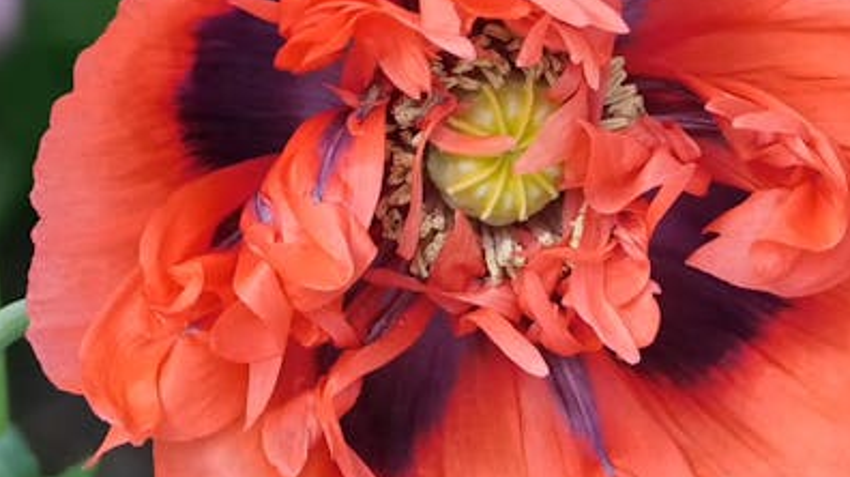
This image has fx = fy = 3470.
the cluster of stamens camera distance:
487 millimetres.
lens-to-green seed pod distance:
488 millimetres.
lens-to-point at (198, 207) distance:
471 millimetres.
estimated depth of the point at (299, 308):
460 millimetres.
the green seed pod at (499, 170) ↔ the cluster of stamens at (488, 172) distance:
2 millimetres.
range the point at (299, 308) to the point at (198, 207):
22 millimetres.
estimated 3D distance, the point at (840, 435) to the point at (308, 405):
76 millimetres.
